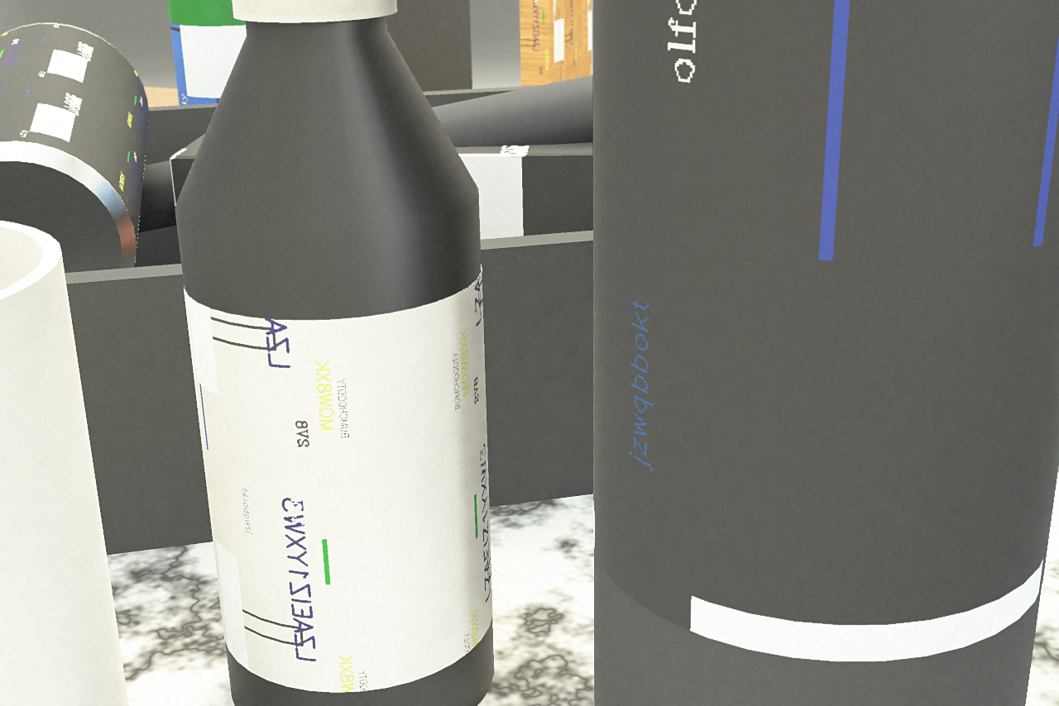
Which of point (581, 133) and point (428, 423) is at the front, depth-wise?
Point (428, 423).
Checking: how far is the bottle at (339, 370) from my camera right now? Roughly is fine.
235 mm.
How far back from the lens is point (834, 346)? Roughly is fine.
203 mm.
